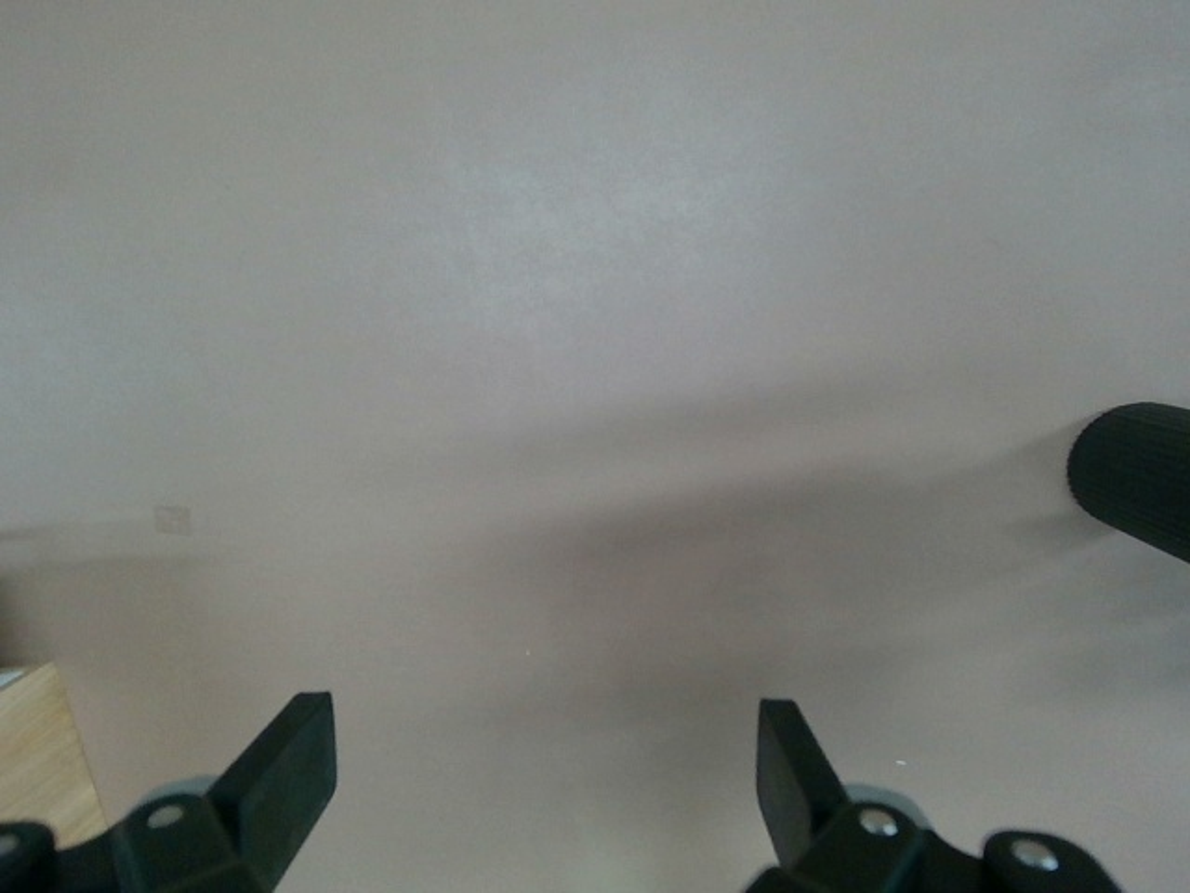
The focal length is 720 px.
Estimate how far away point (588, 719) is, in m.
0.600
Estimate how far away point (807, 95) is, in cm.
50.1
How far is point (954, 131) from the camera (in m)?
0.503
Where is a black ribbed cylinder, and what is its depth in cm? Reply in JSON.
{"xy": [1129, 456], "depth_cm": 48.3}
